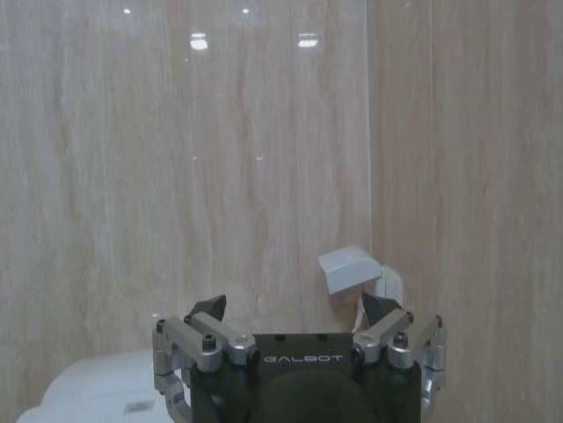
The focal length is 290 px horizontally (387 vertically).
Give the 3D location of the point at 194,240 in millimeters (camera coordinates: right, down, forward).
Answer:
(-206, 47, 667)

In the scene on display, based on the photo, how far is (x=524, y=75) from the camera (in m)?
0.302

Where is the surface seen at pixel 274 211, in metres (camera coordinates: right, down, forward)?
(-0.021, -0.004, 0.677)

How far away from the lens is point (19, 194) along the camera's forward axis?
0.632 metres

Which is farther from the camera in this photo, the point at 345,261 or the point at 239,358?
the point at 345,261

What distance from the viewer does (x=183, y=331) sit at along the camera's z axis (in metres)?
0.140

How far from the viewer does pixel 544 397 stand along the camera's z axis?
0.958 ft

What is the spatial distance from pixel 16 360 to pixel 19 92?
1.479 feet

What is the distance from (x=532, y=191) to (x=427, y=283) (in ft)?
0.695

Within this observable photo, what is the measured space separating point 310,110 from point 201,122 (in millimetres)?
252

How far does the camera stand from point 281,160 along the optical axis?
26.40 inches

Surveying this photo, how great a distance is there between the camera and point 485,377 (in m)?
0.364

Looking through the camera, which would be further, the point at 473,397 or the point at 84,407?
the point at 84,407

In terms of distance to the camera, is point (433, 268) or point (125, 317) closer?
point (433, 268)

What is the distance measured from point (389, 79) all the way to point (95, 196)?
0.667 m

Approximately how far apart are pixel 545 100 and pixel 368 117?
411 mm

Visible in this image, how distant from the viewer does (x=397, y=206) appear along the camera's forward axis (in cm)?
57.1

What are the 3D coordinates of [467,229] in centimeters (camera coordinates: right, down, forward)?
(25.2, 1.7, 38.6)

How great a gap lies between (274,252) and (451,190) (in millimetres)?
390

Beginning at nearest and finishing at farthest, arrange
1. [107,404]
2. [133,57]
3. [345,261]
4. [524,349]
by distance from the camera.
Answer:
[524,349] → [107,404] → [345,261] → [133,57]

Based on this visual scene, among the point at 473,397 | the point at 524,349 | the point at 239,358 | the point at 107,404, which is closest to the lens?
the point at 239,358

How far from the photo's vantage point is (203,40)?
64.5 cm

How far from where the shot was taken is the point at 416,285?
0.512 meters
